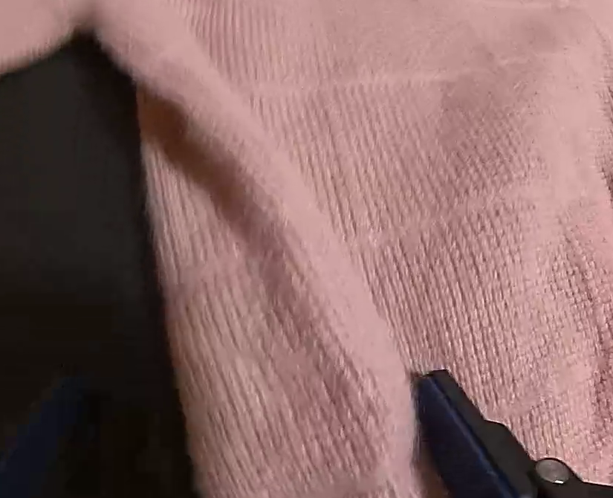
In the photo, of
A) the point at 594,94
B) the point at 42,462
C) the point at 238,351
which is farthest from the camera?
the point at 594,94

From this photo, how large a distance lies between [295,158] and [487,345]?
0.080m

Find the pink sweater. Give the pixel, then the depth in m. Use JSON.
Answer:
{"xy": [429, 140], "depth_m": 0.145}

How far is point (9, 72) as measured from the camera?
0.164m

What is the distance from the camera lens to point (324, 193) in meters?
0.137

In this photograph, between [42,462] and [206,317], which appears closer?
[42,462]

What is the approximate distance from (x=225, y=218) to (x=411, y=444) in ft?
0.256

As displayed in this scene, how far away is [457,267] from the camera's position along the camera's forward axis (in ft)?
0.412

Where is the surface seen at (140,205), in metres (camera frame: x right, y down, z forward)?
(-0.056, -0.015, 0.146)

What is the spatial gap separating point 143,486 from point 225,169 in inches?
3.71

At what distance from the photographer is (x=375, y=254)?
0.424 feet

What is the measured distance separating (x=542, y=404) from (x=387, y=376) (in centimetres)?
4.9

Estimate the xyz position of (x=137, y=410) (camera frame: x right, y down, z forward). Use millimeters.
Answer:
(-47, 47, 118)

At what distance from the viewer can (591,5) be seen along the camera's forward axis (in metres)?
0.208

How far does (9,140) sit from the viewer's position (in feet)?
0.497

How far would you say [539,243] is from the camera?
0.422 ft

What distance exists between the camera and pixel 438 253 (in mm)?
128
